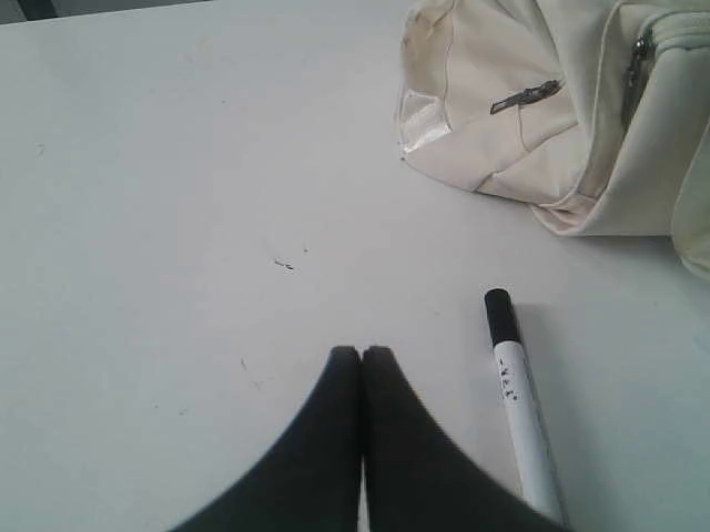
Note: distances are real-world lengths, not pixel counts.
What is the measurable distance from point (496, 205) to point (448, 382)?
13.6cm

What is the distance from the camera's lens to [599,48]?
0.746ft

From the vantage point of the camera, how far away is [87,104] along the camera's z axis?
1.645 ft

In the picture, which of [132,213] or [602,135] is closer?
[602,135]

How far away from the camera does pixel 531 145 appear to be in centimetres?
29.9

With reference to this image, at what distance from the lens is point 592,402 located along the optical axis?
234mm

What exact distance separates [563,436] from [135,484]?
0.581ft

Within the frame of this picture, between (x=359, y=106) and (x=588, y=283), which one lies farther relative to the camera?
(x=359, y=106)

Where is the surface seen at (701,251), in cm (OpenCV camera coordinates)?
(15.6, 0.4, 24.6)

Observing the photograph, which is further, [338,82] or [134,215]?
[338,82]

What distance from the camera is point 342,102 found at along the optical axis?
1.528ft

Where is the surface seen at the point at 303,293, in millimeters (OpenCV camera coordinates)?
(-27, 28, 301)

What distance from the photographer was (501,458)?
218 mm

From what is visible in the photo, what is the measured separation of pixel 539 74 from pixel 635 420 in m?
0.204

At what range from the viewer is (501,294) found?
0.270 m

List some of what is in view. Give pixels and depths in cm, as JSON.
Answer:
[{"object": "marker", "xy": [520, 416], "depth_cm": 21.9}]

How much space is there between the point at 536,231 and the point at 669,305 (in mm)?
79

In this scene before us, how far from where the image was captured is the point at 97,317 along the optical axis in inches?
11.88
